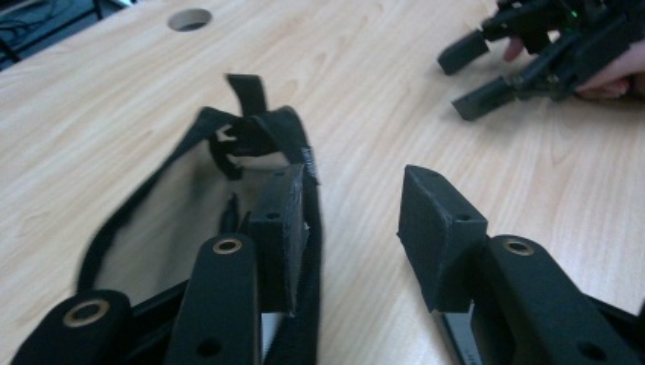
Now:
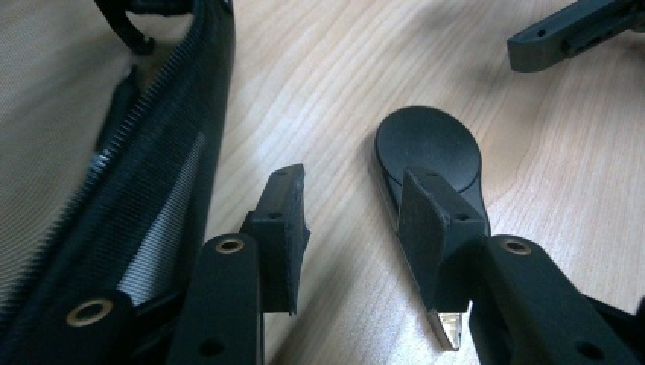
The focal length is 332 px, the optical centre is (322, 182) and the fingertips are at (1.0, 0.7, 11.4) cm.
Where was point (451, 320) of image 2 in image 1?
out of view
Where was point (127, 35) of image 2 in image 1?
[224, 167]
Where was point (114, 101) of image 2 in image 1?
[222, 225]
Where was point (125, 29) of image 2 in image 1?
[224, 163]
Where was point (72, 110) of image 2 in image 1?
[190, 230]
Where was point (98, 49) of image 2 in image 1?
[205, 183]
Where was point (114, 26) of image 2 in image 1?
[218, 161]
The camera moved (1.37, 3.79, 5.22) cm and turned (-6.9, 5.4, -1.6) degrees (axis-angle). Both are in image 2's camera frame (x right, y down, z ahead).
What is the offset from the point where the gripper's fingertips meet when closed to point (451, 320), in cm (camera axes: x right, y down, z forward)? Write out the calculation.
Match in image 1: out of view, so can't triangulate
Estimated depth ≈ 11.9 cm
Right of the camera = (x - centre x) * depth / focal length = (451 - 322) * 11.9 / 332 = 4.6 cm
Down from the camera = (y - centre y) * depth / focal length = (320 - 182) * 11.9 / 332 = 4.9 cm
Offset = (right, down, depth) - fingertips = (4.6, 4.9, 11.9) - (1.0, 0.7, 11.4) = (3.6, 4.2, 0.5) cm
Between the fingers? no
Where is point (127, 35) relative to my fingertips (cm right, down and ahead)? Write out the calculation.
Match in image 1: (224, 167)
Lens distortion: small
Without the rotation = (224, 167) rotated by (6.9, -5.4, 1.6) degrees = (188, 122)
Disparity in y = 122 - 35 = 87 px
Pixels from centre = 122 - 182 = -60 px
Depth = (focal length * move down - pixels from centre * move ahead) / disparity = (332 * 3.79 - (-60) * 5.22) / 87 = (1258.28 - (-313.2)) / 87 = 1571.48 / 87 = 18.1 cm
Right of the camera ≈ -10.8 cm
Down from the camera ≈ -8.1 cm
Offset = (right, down, depth) - fingertips = (-10.8, -8.1, 18.1) - (1.0, 0.7, 11.4) = (-11.8, -8.8, 6.7) cm
Between the fingers? no
